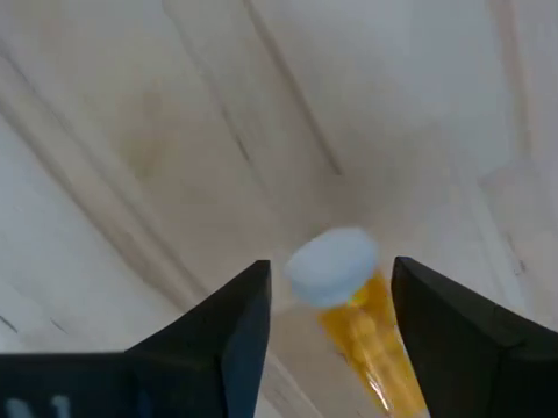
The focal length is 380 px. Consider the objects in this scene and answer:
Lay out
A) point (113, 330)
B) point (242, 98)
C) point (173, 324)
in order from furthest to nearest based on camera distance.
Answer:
point (113, 330), point (242, 98), point (173, 324)

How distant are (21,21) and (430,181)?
0.126 metres

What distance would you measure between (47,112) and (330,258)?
0.095 metres

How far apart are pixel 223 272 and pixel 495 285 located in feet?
0.329

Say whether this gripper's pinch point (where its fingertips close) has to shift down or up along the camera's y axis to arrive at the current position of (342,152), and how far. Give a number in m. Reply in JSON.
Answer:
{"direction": "up", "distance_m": 0.037}

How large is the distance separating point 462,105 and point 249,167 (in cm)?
6.9

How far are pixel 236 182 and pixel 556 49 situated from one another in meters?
0.107

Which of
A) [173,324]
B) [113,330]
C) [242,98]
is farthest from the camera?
[113,330]

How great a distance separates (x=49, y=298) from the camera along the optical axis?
0.128 meters

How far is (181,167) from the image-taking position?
11.7cm

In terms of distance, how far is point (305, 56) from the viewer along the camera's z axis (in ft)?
0.355

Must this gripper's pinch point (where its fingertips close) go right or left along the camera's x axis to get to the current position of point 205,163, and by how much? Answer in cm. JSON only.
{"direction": "left", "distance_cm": 3.8}

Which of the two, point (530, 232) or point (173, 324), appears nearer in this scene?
point (173, 324)

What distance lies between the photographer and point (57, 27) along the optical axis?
4.05 inches

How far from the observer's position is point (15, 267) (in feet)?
0.407

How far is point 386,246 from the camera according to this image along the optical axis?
0.424ft

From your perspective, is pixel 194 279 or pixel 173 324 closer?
pixel 173 324

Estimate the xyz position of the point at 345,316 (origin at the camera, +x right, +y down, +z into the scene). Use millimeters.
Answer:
(23, 37, 129)

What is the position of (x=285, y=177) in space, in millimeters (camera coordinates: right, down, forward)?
(2, -10, 119)

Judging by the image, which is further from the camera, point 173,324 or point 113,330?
point 113,330

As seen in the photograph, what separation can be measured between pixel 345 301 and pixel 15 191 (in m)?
0.108

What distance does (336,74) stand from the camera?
110 millimetres

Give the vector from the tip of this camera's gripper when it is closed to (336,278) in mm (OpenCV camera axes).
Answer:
(3, 4, 16)

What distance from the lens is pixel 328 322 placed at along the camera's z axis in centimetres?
13.5

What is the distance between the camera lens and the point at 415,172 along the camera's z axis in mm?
121

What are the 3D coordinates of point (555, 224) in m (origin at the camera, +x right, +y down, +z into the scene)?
(0.099, 0.006, 0.130)

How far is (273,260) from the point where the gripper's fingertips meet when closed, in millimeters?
27
